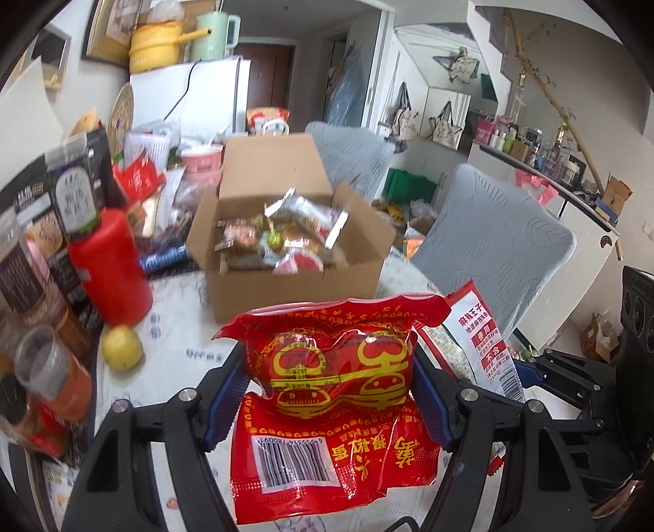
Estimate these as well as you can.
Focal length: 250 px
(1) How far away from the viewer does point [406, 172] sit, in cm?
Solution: 207.8
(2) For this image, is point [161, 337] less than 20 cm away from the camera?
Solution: nope
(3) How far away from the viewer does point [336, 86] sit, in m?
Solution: 1.787
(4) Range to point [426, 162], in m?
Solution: 2.080
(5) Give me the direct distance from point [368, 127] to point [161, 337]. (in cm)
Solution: 203.1
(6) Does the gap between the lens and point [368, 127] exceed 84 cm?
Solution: yep
